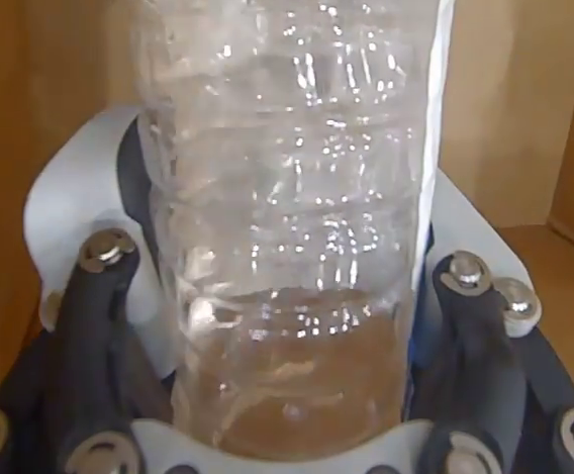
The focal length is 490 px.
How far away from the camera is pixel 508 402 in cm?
7.5

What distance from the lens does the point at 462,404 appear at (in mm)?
75

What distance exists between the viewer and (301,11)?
2.64 inches

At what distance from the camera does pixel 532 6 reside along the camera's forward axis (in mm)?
245

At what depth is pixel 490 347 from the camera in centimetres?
7.9

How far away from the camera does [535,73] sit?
266 millimetres
